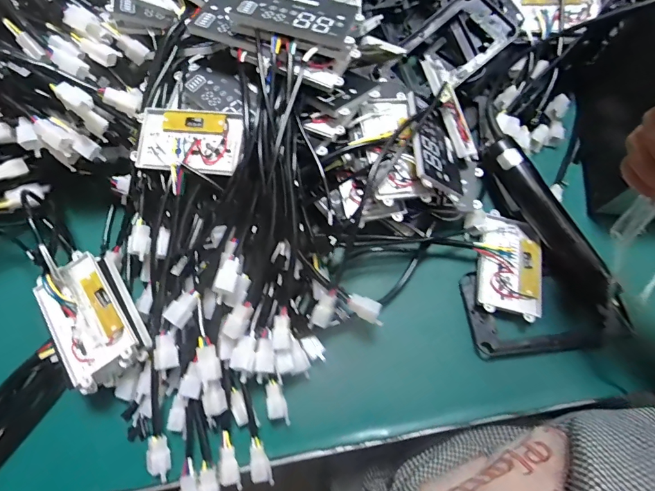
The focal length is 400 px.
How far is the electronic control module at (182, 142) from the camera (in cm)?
39.0
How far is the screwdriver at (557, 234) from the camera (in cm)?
41.5
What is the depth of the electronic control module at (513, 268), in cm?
42.4
